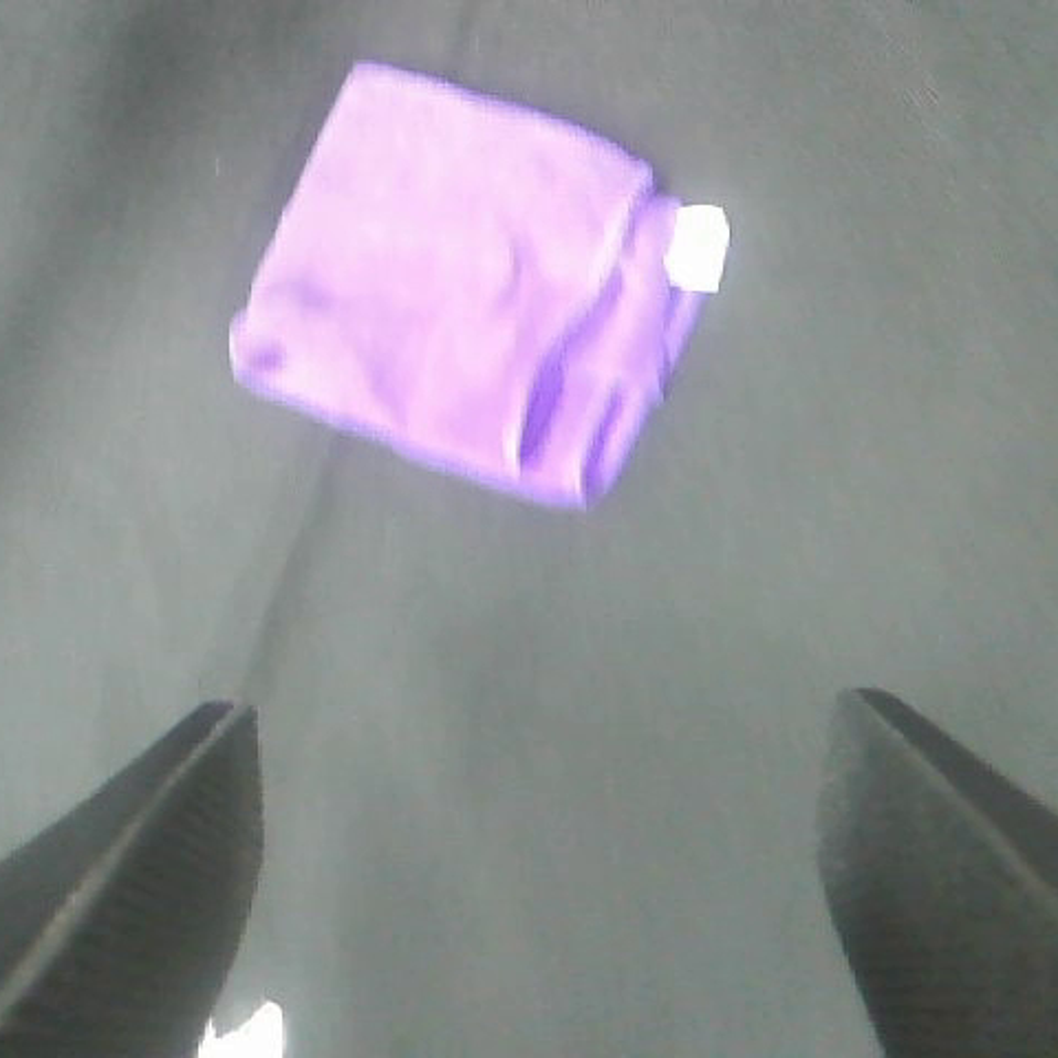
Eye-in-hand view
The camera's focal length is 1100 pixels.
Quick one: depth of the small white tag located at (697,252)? It's about 42.9cm away.
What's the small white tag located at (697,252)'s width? Just about 2.2cm.
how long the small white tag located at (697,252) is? Probably 3.4cm.
